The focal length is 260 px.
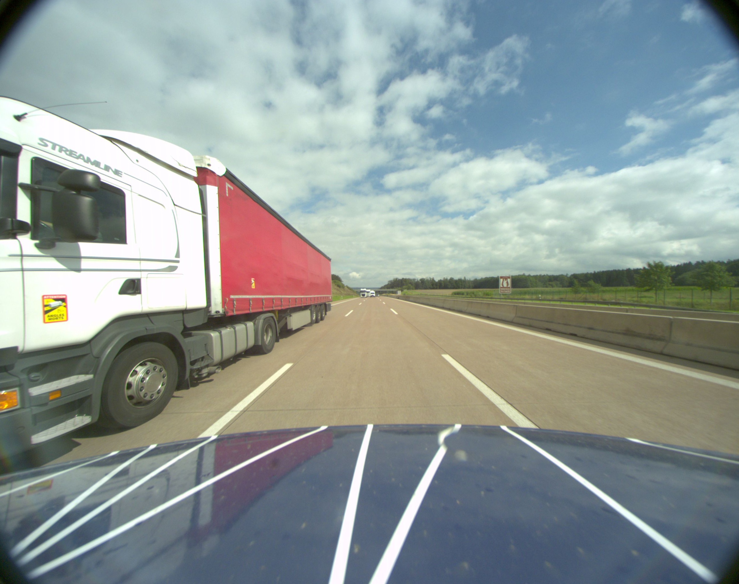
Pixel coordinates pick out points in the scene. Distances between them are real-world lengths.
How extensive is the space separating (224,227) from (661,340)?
9.51 meters

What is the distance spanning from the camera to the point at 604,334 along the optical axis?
7.17 metres

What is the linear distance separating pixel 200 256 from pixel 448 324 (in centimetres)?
1072

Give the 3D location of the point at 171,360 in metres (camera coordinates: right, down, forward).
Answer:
(-2.86, 0.94, 3.73)

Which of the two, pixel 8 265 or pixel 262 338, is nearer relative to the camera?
pixel 8 265

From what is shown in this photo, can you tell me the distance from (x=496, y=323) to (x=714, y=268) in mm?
60399

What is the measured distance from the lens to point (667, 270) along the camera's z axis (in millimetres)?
48127

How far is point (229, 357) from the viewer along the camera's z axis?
5156mm

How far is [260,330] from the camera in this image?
6461mm

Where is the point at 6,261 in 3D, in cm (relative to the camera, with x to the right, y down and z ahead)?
(-302, -28, 215)

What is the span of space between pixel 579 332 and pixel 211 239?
10.2 meters

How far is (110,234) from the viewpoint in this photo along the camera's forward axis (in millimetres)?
2632

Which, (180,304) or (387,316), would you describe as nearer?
(180,304)

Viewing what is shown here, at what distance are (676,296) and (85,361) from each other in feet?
292

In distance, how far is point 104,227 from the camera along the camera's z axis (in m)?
2.53

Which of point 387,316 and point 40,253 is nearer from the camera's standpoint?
point 40,253

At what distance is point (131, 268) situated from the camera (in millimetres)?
3093

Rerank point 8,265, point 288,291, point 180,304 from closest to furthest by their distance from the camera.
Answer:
point 8,265 < point 180,304 < point 288,291

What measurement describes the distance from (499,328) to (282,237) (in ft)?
30.0

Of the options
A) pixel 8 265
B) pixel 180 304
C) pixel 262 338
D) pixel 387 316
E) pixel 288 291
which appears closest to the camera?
pixel 8 265

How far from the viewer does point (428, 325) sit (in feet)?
40.9

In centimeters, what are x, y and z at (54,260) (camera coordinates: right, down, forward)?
(-296, -32, 242)

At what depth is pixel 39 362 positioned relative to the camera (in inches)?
89.4
